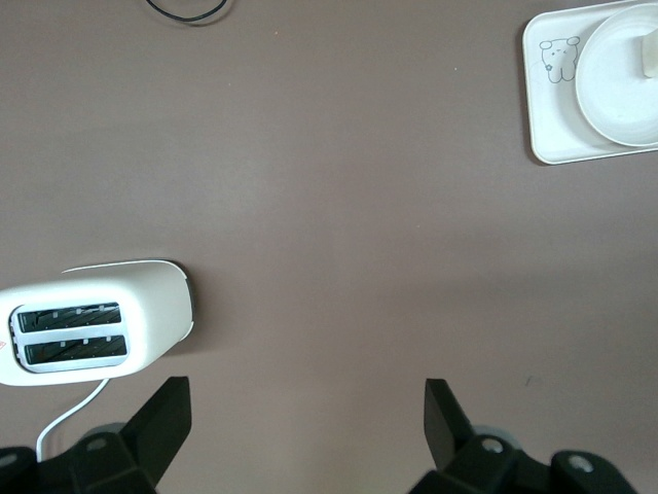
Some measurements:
Depth reading at the tray seen at (545, 114)? Answer in a sentence.
The camera is 59.8 centimeters from the tray seen at (545, 114).
Give me the range from the camera to pixel (532, 81). Tell me briefly.
About 59.3 centimeters from the camera.
What's the distance from my viewpoint to pixel (41, 182)? Answer in a sentence.
I'd estimate 61.7 centimeters.
